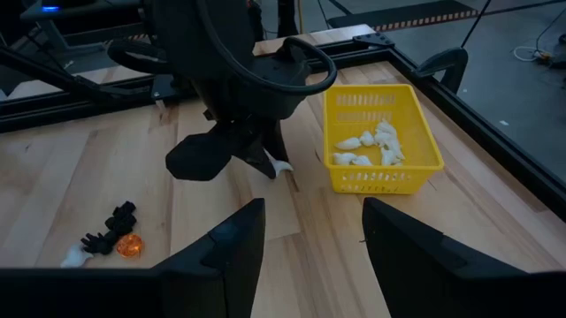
side-to-side offset of the yellow bin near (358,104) from fingertips
87 mm to the right, more or less.

if the hand moves 400 mm straight ahead, does it still fall short of the yellow bin
True or false?
false

